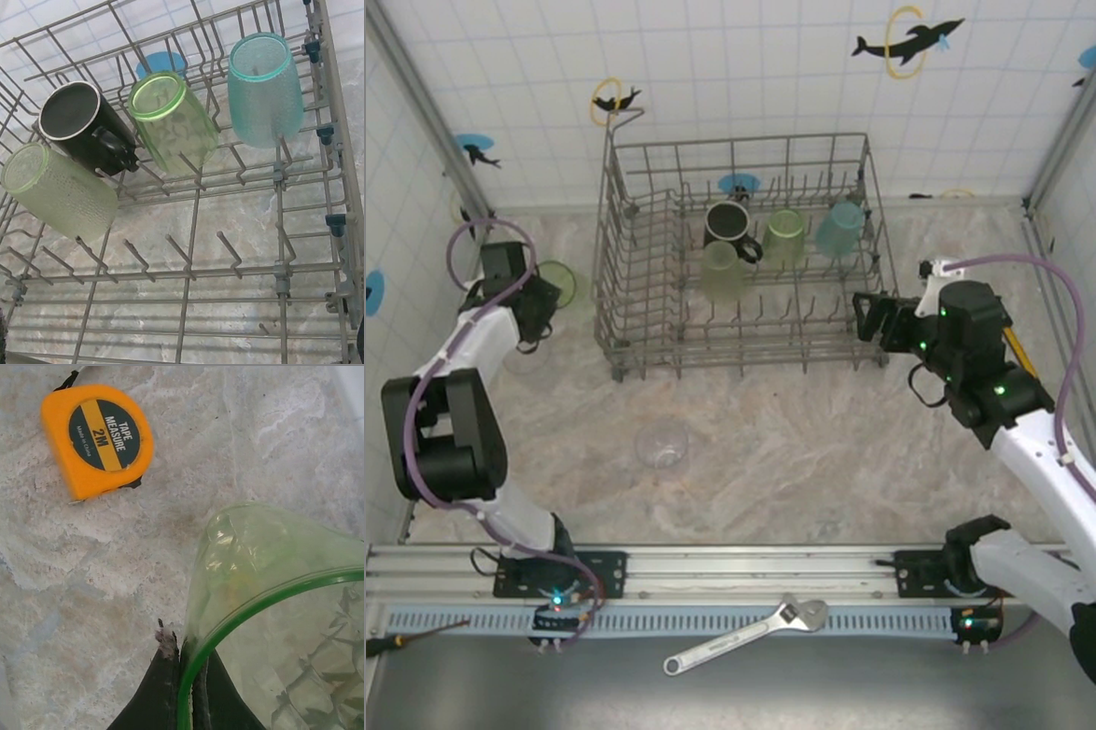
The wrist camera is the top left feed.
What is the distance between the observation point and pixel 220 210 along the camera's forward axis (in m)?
0.419

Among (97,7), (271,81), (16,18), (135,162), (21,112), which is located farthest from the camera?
(21,112)

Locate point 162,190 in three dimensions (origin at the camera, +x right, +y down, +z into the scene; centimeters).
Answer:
(-2.5, 1.0, 46.2)

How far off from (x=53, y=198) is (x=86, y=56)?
1.096 ft

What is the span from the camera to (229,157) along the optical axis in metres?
0.457

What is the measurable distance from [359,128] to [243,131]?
137 millimetres

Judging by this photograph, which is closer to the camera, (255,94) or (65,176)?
(255,94)

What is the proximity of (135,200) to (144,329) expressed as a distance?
0.169 m

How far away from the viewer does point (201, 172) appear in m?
0.435

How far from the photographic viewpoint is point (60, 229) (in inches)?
15.62

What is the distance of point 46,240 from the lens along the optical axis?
506 mm

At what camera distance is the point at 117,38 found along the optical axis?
1.871 feet

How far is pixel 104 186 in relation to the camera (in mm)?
426

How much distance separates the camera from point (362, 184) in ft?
1.217

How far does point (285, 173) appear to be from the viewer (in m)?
0.380

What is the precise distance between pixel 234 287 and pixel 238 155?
15.6 cm

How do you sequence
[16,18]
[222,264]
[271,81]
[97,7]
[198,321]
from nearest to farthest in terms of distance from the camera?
[271,81] < [198,321] < [222,264] < [97,7] < [16,18]

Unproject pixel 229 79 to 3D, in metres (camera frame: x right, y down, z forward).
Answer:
(0.044, -0.094, 0.342)

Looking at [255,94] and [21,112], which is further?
[21,112]

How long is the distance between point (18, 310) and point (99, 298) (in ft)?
0.399

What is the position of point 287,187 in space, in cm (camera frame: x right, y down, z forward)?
(11.5, 0.7, 40.1)

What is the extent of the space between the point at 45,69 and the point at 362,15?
0.500 meters

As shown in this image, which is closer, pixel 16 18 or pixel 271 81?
pixel 271 81
